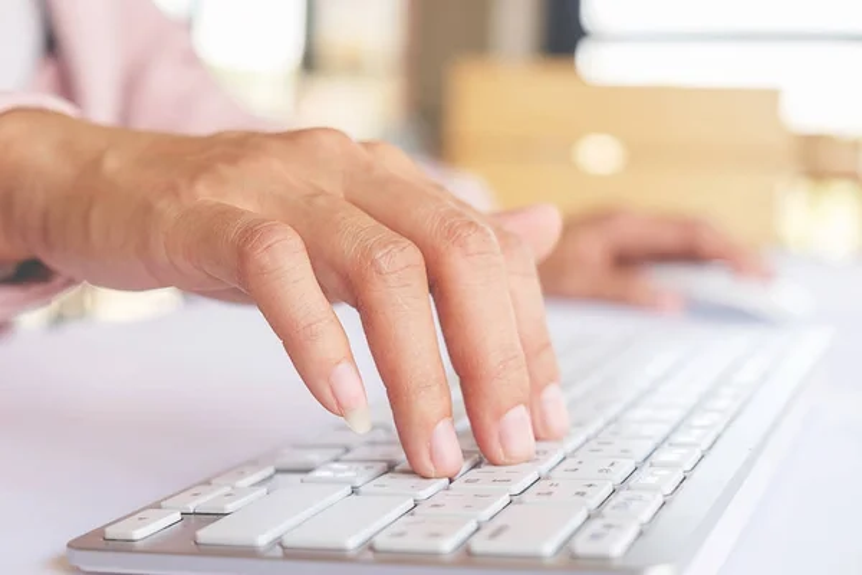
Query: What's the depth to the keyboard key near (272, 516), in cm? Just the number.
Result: 43.4
